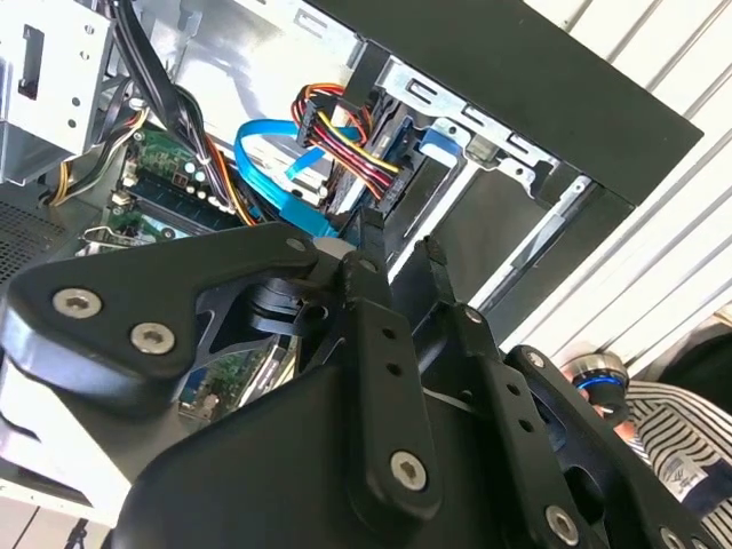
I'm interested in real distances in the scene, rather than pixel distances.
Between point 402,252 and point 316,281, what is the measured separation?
0.127m

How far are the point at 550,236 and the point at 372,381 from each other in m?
0.156

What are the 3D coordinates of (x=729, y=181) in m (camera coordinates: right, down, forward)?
(0.296, -0.073, 0.364)

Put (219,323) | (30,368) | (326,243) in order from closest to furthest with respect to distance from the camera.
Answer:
(30,368), (219,323), (326,243)

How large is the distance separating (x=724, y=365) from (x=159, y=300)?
32.79 inches

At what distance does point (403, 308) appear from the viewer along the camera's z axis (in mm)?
145

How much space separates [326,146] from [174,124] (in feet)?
0.374

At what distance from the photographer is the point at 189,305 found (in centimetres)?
8.0

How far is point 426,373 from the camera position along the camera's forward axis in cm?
12.3

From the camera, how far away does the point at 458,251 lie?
1.094ft

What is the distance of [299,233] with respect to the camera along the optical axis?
0.387 ft

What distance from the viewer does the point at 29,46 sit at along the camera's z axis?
0.176 metres

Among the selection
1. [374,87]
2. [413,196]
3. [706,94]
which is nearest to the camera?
[374,87]

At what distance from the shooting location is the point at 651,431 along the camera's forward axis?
2.334 feet

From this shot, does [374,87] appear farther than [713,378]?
No

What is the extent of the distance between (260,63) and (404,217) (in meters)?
0.189

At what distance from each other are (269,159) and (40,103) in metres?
0.141

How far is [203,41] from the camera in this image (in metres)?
0.322

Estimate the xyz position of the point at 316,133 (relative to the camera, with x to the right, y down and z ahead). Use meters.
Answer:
(-0.022, -0.062, 0.204)

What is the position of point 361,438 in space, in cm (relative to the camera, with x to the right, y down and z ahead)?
(0.0, 2.5, 6.8)

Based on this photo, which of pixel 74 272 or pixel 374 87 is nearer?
pixel 74 272

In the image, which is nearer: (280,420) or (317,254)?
(280,420)

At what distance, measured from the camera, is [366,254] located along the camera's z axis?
12.5 cm
